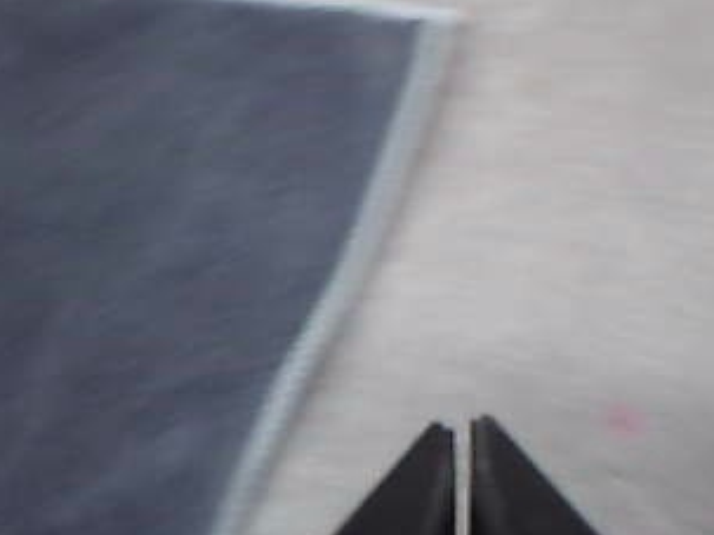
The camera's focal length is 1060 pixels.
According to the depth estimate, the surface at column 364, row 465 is 13 inches from the camera.
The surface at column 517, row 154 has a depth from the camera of 15 inches.
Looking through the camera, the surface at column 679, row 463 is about 12 inches away.
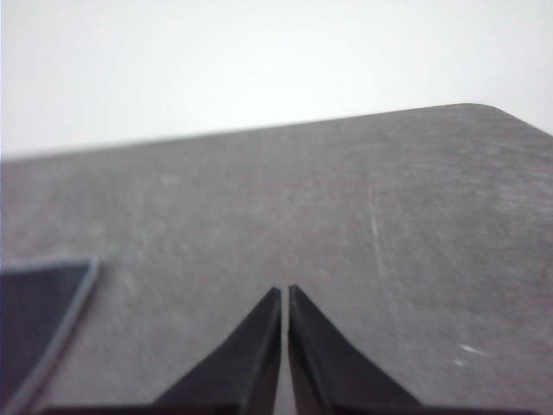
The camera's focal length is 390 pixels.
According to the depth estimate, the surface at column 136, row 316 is 13 inches from the camera.
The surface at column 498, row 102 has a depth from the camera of 28 inches.
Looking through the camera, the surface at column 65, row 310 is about 13 inches away.
